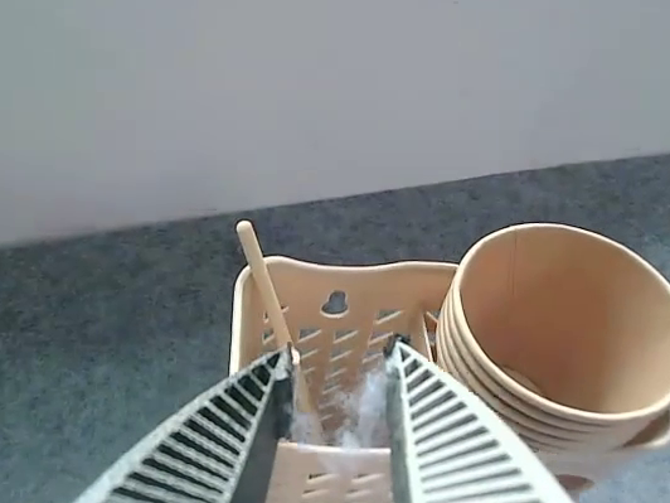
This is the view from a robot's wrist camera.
depth at pixel (538, 376): 241 mm
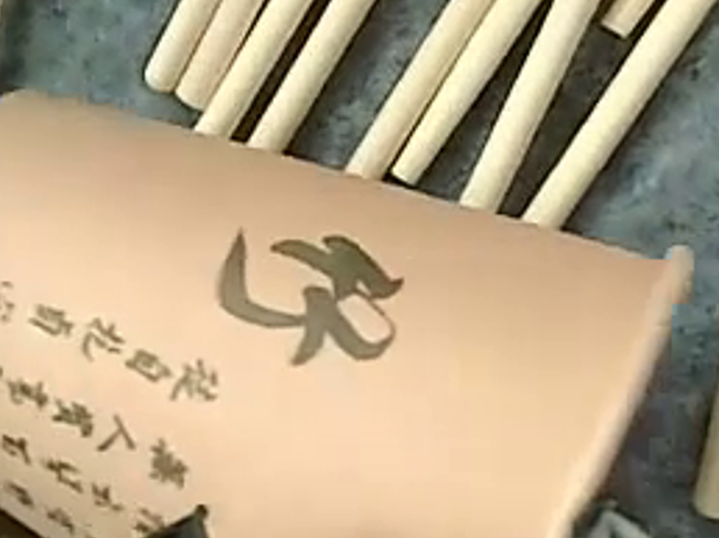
depth at pixel (335, 355): 132 mm
